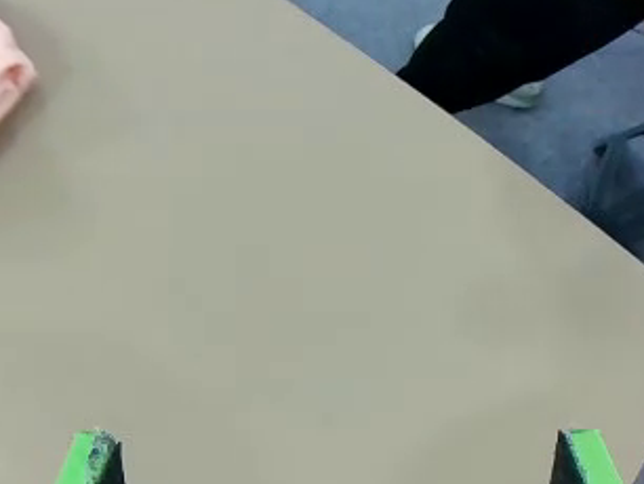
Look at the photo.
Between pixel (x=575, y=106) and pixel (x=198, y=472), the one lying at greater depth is pixel (x=575, y=106).
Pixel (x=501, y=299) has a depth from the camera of 683 millimetres.
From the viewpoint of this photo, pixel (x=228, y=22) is 697 millimetres away.
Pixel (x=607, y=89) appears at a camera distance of 1850 millimetres.
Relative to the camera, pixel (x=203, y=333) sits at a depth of 635 millimetres.
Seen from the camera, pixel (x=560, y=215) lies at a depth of 712 millimetres.
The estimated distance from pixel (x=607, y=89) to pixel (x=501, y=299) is 1375 millimetres.
